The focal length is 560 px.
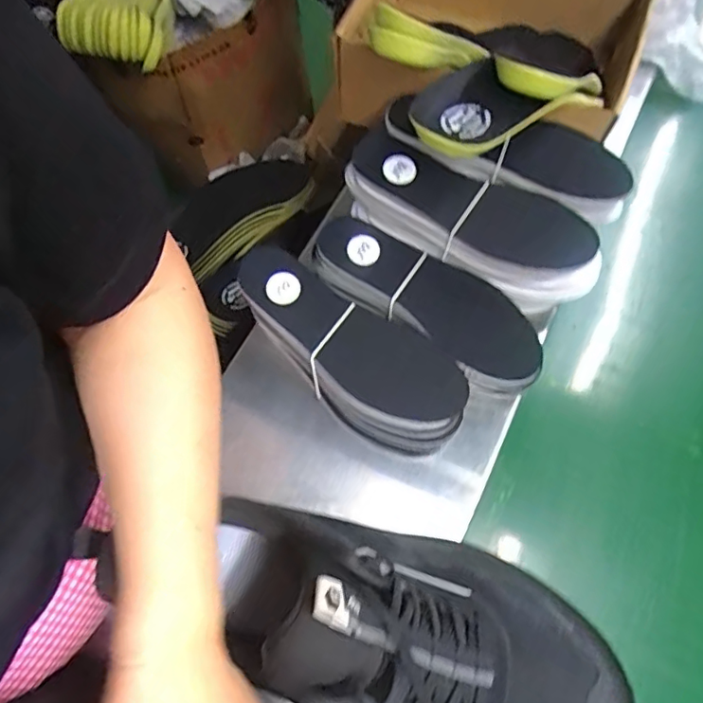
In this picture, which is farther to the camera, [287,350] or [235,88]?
[235,88]

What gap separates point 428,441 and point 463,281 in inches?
5.47

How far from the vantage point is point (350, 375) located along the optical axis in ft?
1.398

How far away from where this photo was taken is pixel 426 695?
0.292 m

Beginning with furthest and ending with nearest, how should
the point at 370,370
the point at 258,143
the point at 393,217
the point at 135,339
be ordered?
the point at 258,143, the point at 393,217, the point at 370,370, the point at 135,339

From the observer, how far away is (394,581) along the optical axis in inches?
11.91

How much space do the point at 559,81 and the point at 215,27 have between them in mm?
1008

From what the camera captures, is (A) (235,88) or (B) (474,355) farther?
(A) (235,88)

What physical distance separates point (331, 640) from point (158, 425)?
0.442 feet

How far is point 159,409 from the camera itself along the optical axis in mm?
271

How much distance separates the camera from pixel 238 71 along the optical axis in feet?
3.895

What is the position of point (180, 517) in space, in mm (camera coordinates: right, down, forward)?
(-79, 76, 256)

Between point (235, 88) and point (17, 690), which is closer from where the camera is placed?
point (17, 690)

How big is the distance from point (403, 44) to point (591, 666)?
1.519ft

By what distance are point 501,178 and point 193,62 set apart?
0.931 metres

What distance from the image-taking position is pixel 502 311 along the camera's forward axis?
462 mm

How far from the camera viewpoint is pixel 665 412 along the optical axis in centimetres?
93.3

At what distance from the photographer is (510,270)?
442 millimetres

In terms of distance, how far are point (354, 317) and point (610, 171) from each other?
25.1 cm

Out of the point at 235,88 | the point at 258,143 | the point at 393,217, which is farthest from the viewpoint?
the point at 258,143

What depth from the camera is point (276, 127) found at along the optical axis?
143.9cm

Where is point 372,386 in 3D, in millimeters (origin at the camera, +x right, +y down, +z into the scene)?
(16, 26, 423)

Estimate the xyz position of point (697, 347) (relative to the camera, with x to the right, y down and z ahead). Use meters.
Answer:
(0.527, -0.006, 0.848)
